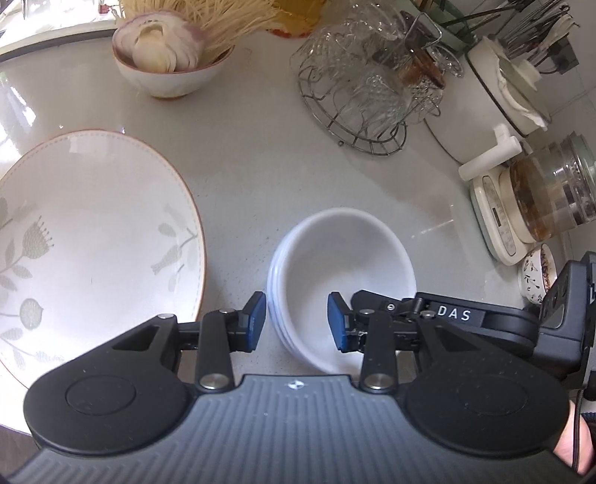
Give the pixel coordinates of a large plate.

(93, 238)

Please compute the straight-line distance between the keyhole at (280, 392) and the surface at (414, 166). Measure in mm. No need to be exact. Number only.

not in view

